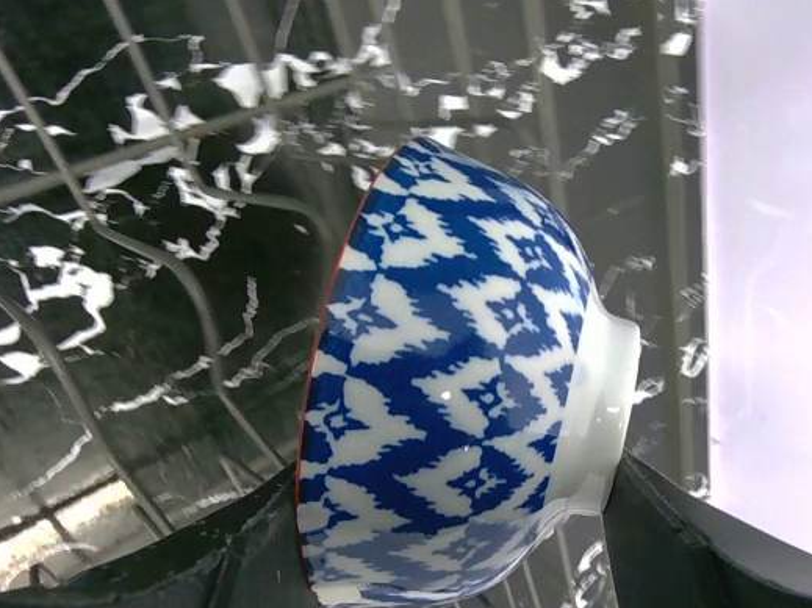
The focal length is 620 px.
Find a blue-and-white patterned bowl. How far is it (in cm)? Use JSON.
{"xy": [471, 386], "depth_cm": 10.3}
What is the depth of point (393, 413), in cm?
10.1
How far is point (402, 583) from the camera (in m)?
0.120
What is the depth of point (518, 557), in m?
0.130
